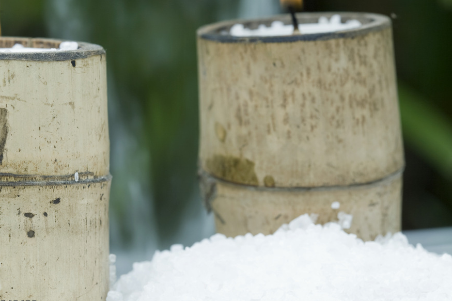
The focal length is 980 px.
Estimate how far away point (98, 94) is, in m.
0.33
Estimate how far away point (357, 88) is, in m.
0.38
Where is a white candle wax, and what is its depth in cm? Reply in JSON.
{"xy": [289, 28], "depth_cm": 42.9}
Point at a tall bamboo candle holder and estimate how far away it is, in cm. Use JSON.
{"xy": [299, 126], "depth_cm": 38.3}
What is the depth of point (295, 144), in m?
0.38
